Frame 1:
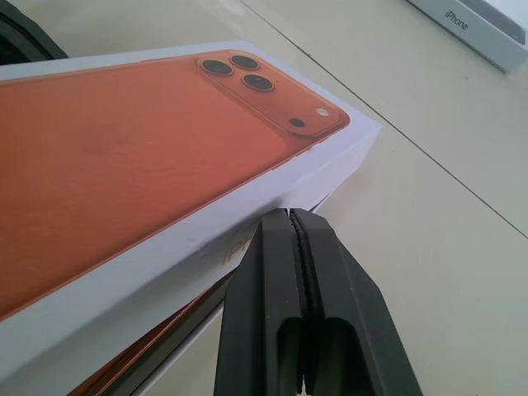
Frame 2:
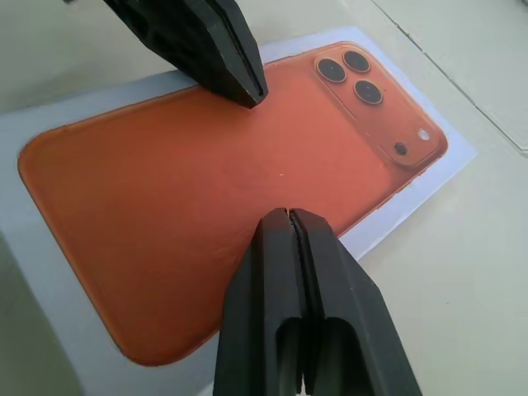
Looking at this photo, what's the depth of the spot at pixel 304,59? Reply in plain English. 15.5 centimetres from the camera.
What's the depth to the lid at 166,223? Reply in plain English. Estimated at 9.5 centimetres.
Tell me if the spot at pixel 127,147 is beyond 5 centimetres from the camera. Yes
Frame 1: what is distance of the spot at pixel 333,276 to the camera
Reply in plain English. 6.5 centimetres.
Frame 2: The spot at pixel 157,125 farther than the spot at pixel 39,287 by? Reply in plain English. My estimate is 3.4 centimetres.
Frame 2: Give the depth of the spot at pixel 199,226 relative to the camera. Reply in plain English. The spot at pixel 199,226 sits about 9.8 centimetres away.
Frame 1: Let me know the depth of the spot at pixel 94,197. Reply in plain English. Close to 8.4 centimetres.
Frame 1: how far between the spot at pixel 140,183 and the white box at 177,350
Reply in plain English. approx 5.9 centimetres
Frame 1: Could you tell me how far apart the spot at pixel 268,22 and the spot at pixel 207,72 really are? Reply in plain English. I'd say 17.2 centimetres.
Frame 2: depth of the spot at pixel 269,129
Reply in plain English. It's about 12.5 centimetres away.
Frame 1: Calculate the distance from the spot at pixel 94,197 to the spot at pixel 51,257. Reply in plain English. I get 1.9 centimetres.
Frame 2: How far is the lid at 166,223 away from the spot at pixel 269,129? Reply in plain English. They're about 5.5 centimetres apart.
